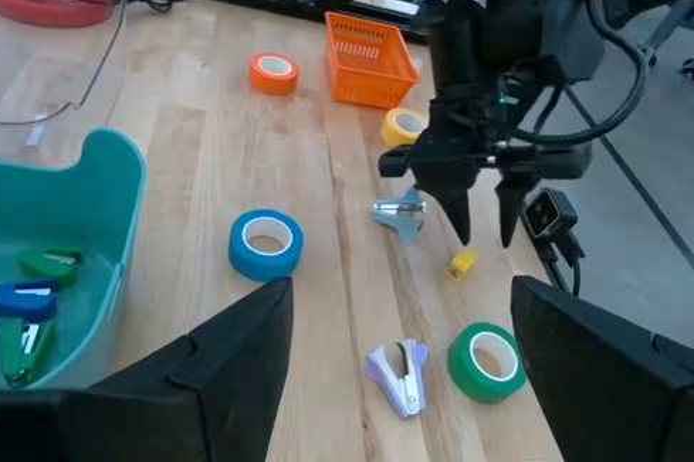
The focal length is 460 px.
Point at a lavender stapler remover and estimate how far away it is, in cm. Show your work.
Location: (399, 376)
Endpoints: (369, 378), (422, 378)
Size in the image = 422 - 369 = 53 px
Real size: about 4.0 cm
Distance from the camera = focal length * real size / size in the image = 460 * 4.0 / 53 = 34.7 cm
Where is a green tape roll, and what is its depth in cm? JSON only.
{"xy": [484, 360], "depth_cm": 36.9}
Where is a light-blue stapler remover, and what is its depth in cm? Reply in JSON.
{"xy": [399, 217], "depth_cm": 45.6}
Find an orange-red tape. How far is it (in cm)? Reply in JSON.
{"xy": [276, 74], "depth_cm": 55.9}
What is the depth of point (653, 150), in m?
2.61
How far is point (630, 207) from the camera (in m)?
2.16
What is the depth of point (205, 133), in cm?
48.7
